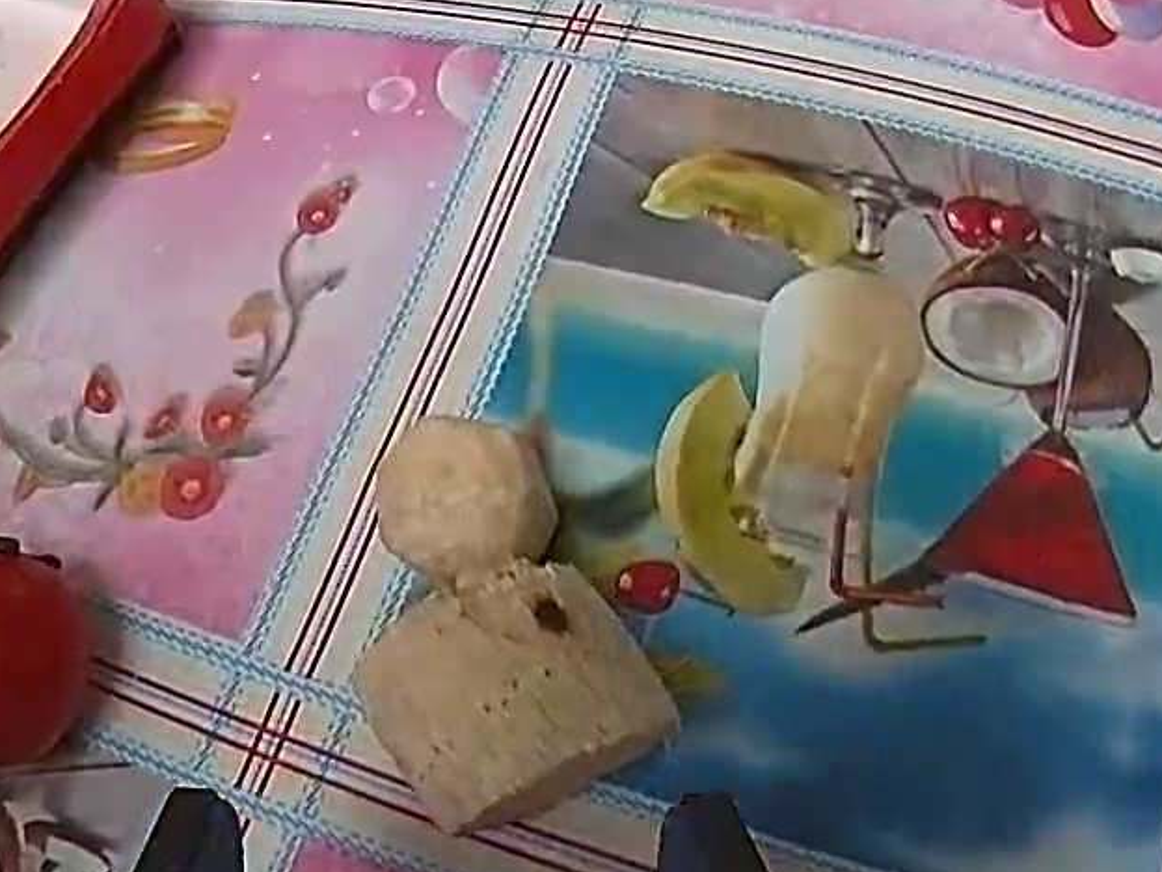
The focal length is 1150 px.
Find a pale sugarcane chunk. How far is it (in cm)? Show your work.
Location: (509, 692)
Edges: (393, 759), (623, 624)
Span in the image = sqrt((623 - 393)**2 + (759 - 624)**2) = 267 px
Actual span ~ 3.4 cm
Distance from the camera = focal length * actual span / span in the image = 1150 * 3.4 / 267 = 14.6 cm
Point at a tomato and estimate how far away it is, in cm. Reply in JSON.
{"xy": [2, 651], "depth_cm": 16.4}
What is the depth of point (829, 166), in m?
0.19
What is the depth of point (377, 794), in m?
0.17
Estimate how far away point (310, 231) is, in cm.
21.0
